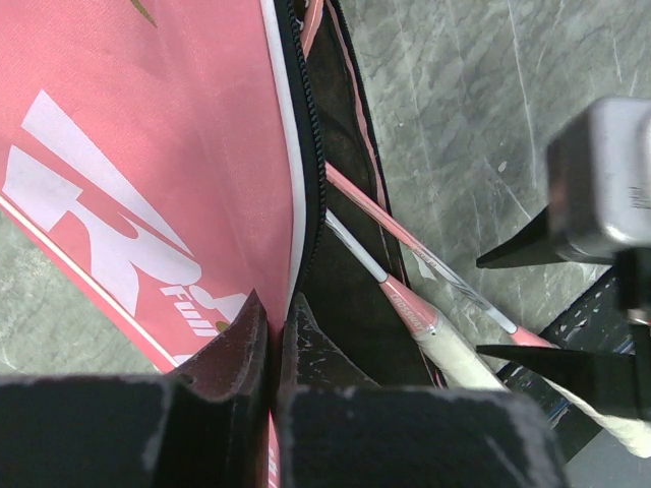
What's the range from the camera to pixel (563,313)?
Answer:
The depth is 35.8 cm.
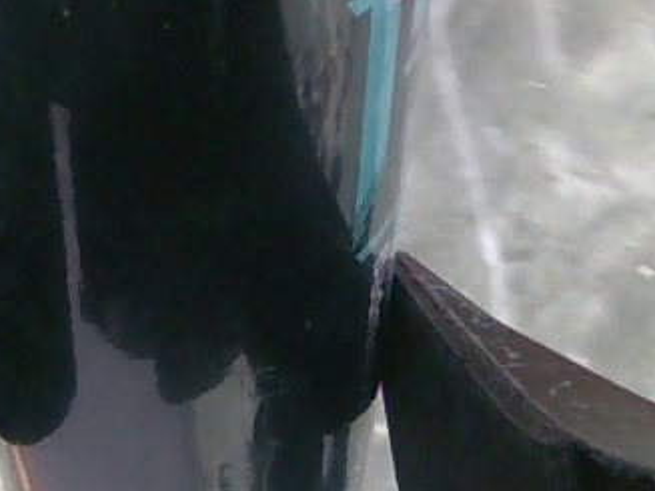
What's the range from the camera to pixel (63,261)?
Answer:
The depth is 9.0 cm.
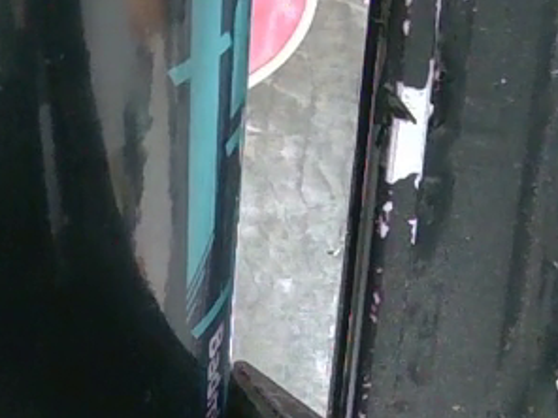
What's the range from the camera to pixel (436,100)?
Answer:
The depth is 27.0 cm.
